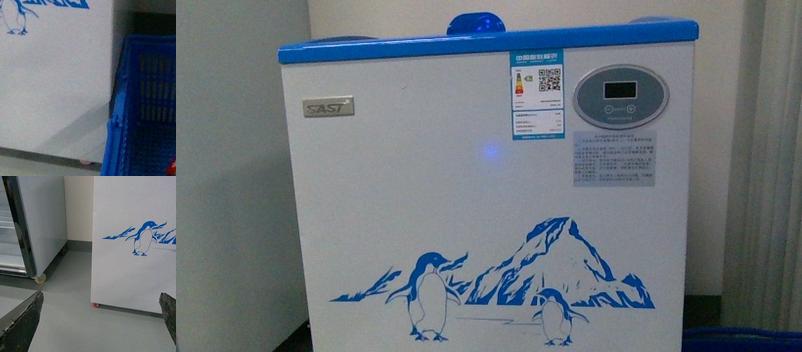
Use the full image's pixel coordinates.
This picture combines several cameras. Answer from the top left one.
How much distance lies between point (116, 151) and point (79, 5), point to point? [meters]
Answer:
0.236 meters.
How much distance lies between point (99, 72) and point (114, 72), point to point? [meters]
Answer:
0.049 meters.
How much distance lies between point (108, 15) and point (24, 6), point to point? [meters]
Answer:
0.140 meters.
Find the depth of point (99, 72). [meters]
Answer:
0.584 meters.
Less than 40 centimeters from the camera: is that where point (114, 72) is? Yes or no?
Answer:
No.
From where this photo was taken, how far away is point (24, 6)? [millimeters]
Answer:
528 millimeters.
